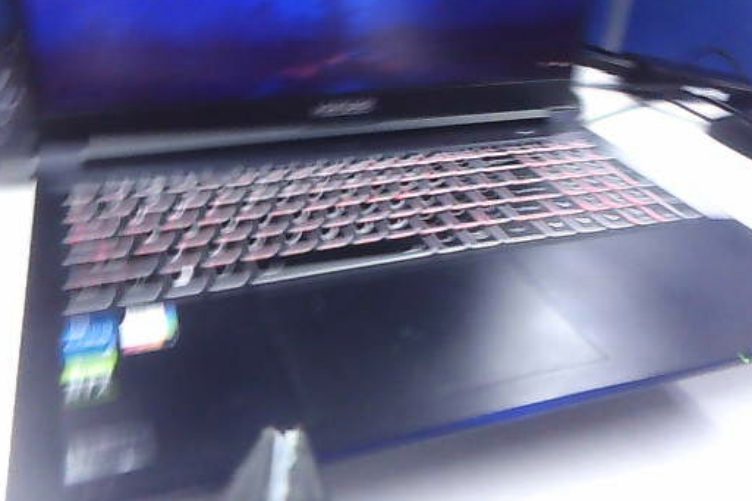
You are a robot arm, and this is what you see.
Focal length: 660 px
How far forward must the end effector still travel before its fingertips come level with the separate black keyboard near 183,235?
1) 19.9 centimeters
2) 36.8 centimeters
1)
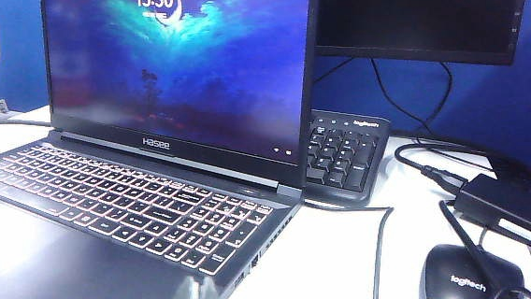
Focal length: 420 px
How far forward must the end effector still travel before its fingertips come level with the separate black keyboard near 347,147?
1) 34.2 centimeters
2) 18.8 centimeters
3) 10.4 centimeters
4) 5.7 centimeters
1)
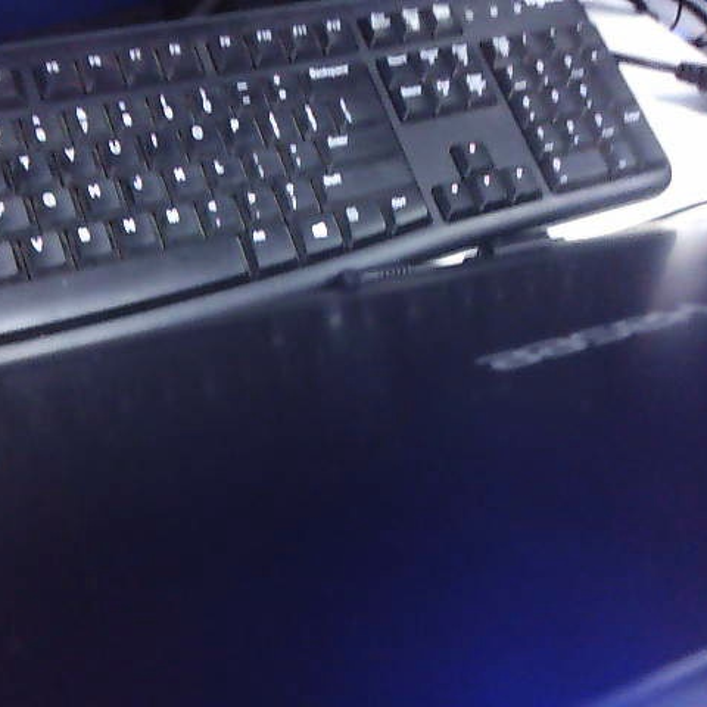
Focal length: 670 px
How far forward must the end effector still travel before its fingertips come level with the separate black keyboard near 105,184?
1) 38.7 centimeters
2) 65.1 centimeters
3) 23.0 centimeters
3)
